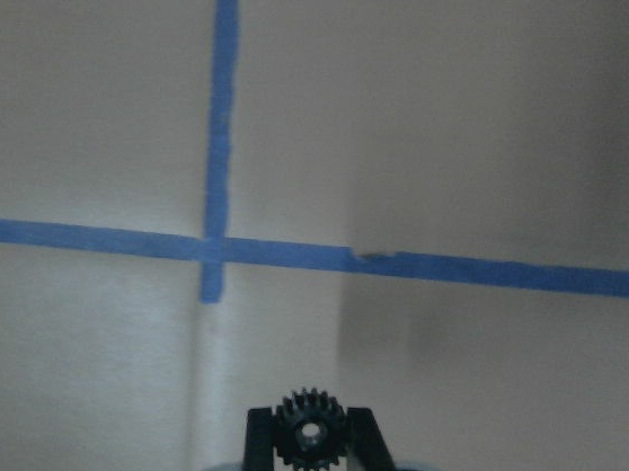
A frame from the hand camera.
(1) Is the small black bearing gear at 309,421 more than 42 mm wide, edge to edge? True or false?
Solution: false
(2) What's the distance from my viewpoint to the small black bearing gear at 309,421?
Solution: 14.6 cm
